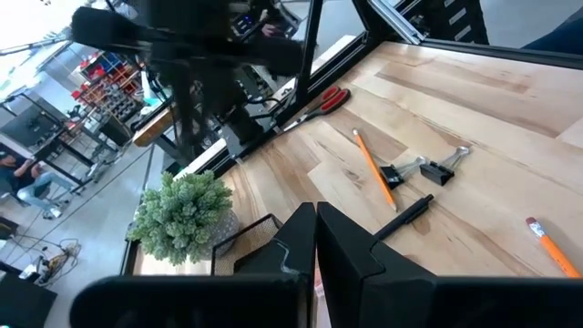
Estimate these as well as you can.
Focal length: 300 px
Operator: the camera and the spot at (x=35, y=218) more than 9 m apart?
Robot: no
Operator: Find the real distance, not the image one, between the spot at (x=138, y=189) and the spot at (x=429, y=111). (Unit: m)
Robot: around 3.85 m
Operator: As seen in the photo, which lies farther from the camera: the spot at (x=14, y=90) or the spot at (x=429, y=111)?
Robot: the spot at (x=14, y=90)
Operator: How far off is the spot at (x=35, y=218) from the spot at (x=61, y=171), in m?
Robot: around 0.77 m
